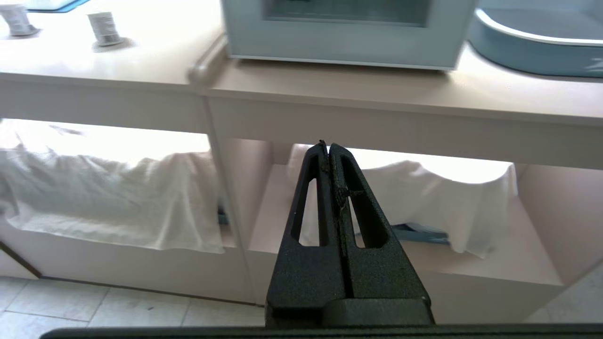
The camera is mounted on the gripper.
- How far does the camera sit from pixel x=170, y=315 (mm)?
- 1097 millimeters
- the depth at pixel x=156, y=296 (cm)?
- 114.1 centimeters
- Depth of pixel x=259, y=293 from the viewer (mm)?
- 1031 millimeters
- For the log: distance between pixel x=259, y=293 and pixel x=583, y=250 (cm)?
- 90.0 centimeters
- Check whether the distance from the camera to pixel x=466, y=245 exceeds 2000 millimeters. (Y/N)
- N
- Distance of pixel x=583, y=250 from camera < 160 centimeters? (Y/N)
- Y
